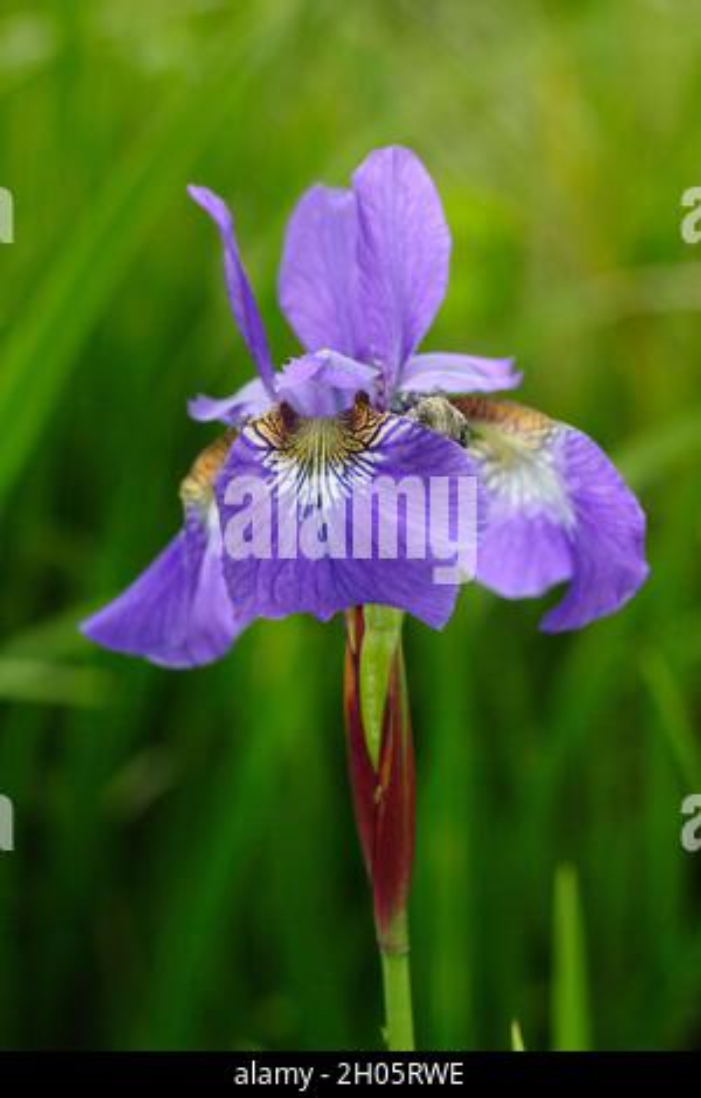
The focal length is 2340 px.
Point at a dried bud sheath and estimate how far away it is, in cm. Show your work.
Position in the image: (382, 765)
Edges: (370, 608), (393, 951)
Apparent span = sqrt((393 - 370)^2 + (951 - 608)^2) = 344 px
Actual span ≈ 4.8 cm
Distance = focal length * actual span / apparent span = 2340 * 4.8 / 344 = 32.7 cm
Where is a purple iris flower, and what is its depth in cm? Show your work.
Position in the image: (372, 438)
Edges: (199, 662), (447, 227)
Apparent span = sqrt((447 - 199)^2 + (662 - 227)^2) = 501 px
Actual span ≈ 7.3 cm
Distance = focal length * actual span / apparent span = 2340 * 7.3 / 501 = 34.1 cm
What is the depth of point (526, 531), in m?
0.351
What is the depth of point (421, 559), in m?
0.310
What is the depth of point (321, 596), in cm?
31.0
